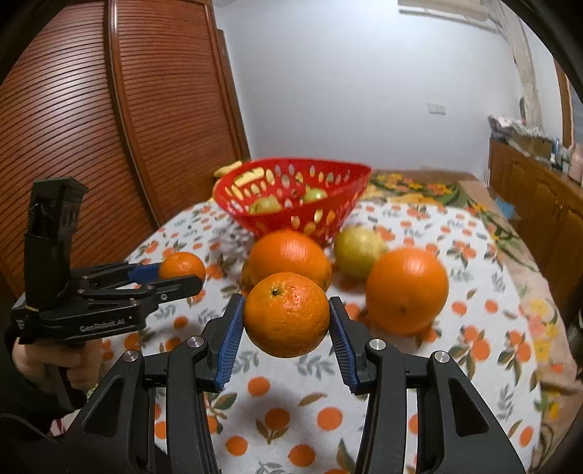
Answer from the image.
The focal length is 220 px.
the spot at x=314, y=291 or the spot at x=151, y=342 nearer to camera spot at x=314, y=291
What is the depth value of the spot at x=267, y=124, in m? Just the number. 2.13
How far off is the spot at x=451, y=96 from whoever took this picture, in m? Just the number. 1.26
i need the depth for the spot at x=173, y=201
Answer in m. Just the number. 0.92
How far is the spot at x=378, y=391 from where the picture was taken, in m? Just the number. 0.05
